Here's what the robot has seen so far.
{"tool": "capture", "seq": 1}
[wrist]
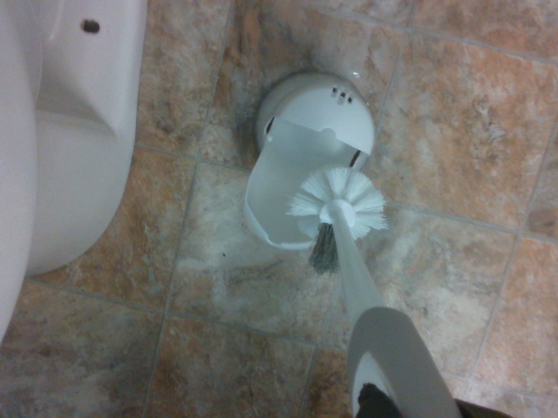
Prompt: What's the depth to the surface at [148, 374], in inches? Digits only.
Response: 24.3

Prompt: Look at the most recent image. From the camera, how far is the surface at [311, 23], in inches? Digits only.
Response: 22.0

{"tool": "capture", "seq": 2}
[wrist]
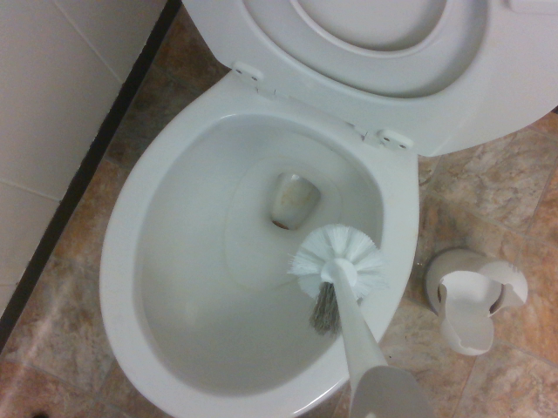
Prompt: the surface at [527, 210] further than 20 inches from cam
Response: yep

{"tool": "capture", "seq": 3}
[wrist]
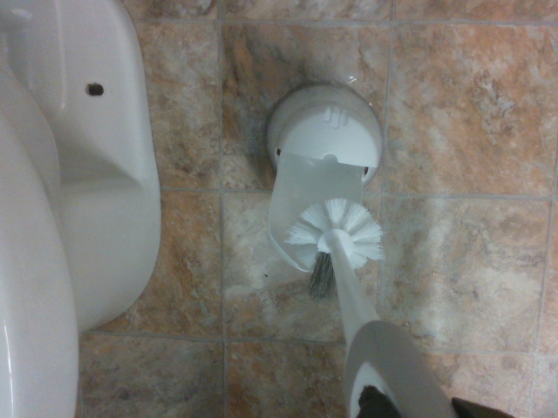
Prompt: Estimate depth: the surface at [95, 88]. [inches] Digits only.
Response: 22.2

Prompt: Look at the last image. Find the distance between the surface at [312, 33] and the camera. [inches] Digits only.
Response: 22.1

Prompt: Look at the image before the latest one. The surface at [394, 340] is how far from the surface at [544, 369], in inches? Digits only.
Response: 10.4

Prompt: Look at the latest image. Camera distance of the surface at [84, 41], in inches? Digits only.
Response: 22.0

